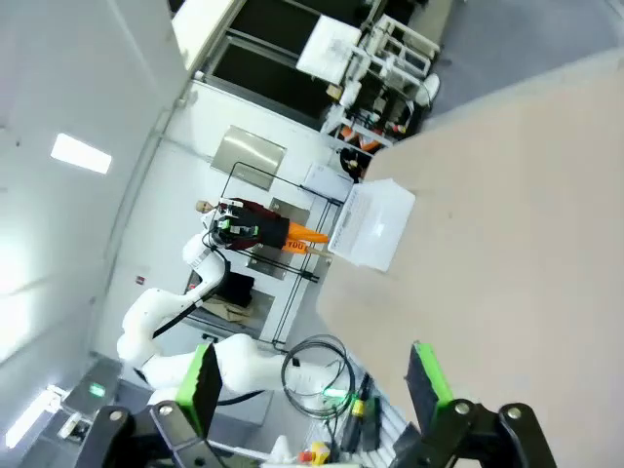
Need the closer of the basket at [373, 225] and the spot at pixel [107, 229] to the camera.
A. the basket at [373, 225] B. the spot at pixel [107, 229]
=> A.
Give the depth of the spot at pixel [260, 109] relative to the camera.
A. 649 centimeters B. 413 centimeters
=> B.
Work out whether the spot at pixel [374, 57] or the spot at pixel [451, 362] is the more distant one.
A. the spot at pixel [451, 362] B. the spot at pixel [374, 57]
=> B.
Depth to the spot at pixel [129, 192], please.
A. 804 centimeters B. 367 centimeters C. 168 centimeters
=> B.
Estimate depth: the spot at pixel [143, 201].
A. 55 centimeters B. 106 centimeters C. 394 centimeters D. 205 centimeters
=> C.
